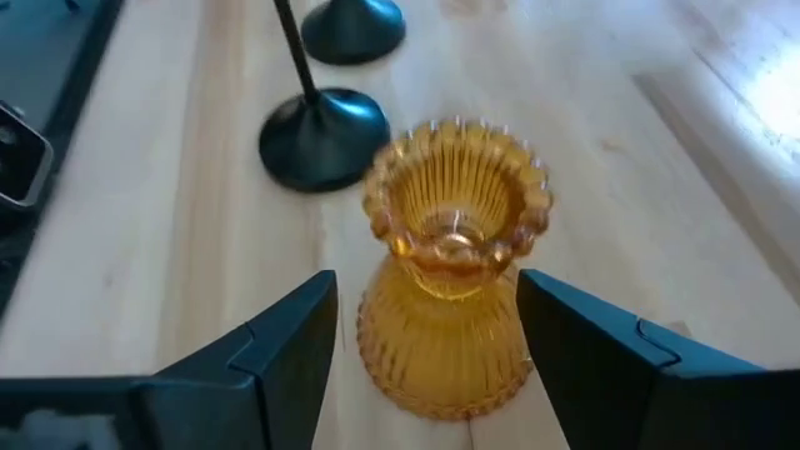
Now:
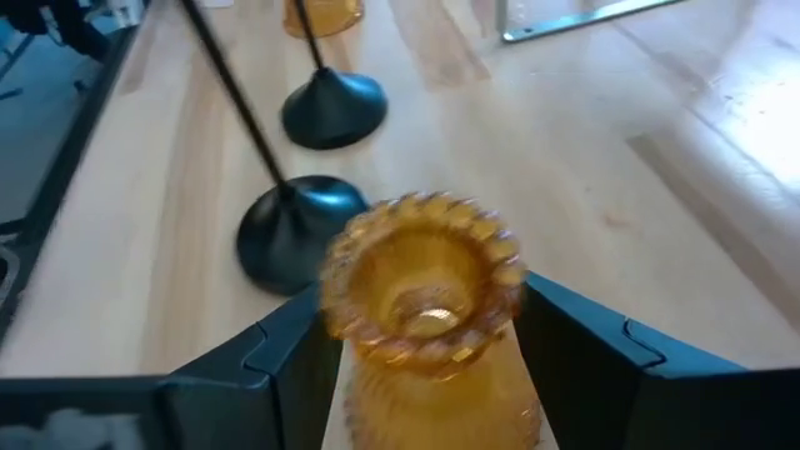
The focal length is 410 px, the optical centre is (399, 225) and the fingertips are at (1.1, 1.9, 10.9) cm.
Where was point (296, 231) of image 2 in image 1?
[317, 135]
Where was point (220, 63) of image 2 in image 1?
out of view
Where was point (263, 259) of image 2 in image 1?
[285, 159]
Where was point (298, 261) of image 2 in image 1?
[318, 162]
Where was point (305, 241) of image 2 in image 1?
[324, 144]
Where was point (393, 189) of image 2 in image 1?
[409, 104]
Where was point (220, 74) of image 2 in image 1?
out of view
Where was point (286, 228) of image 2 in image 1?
[308, 132]
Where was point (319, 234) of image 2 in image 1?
[338, 138]
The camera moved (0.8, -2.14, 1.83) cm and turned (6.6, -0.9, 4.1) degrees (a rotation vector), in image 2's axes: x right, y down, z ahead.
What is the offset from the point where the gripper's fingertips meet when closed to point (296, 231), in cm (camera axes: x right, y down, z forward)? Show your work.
Match in image 1: (317, 135)
Lens distortion: small
Without the rotation = (317, 135) rotated by (-6.6, 0.9, -4.1) degrees = (321, 189)
Shift in y = 189 - 231 = -42 px
Pixels from centre = 189 - 225 = -36 px
Depth = (focal length * move down - pixels from centre * move ahead) / shift = (410 * (-2.14) - (-36) * 1.83) / (-42) = (-877.4 - (-65.88)) / (-42) = -811.52 / (-42) = 19.3 cm
Right of the camera = (x - centre x) * depth / focal length = (296 - 399) * 19.3 / 410 = -4.8 cm
Down from the camera = (y - centre y) * depth / focal length = (231 - 225) * 19.3 / 410 = 0.3 cm
From the fingertips = (right, down, depth) - fingertips = (-4.8, 0.3, 19.3) - (1.1, 1.9, 10.9) = (-5.9, -1.6, 8.4) cm
Between the fingers? no
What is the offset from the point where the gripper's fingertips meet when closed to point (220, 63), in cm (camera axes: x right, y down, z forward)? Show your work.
Match in image 1: out of view, so can't triangulate
Depth ~ 12.7 cm
Right of the camera = (x - centre x) * depth / focal length = (220 - 399) * 12.7 / 410 = -5.5 cm
Down from the camera = (y - centre y) * depth / focal length = (63 - 225) * 12.7 / 410 = -5.0 cm
From the fingertips = (right, down, depth) - fingertips = (-5.5, -5.0, 12.7) - (1.1, 1.9, 10.9) = (-6.6, -6.9, 1.8) cm
Between the fingers? no
